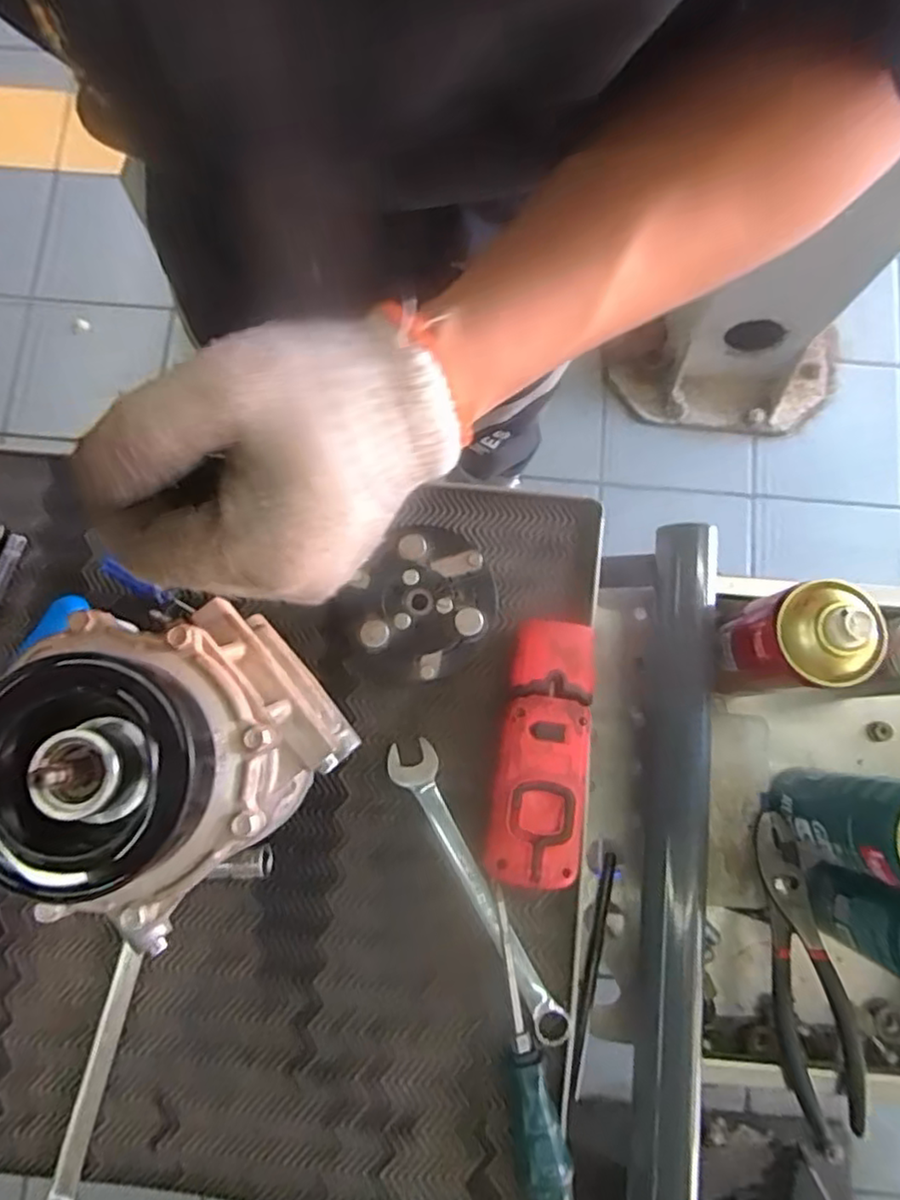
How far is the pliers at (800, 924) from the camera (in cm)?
46.4
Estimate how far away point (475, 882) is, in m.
0.42
